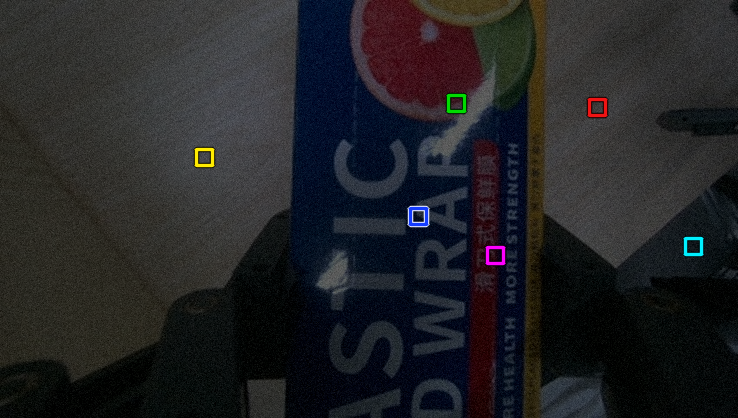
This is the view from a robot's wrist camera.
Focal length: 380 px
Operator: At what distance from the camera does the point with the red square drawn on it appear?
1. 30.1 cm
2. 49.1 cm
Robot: 1
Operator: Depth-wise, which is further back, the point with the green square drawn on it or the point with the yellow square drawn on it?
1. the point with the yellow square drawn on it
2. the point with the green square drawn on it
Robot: 1
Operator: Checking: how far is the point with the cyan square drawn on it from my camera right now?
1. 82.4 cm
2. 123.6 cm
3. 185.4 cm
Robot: 2
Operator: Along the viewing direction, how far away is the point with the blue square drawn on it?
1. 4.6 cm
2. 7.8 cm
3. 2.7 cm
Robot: 2
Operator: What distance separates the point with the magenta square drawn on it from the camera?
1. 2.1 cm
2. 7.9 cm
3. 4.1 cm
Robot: 2
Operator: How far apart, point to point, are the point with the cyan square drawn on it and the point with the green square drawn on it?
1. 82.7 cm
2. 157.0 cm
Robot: 2
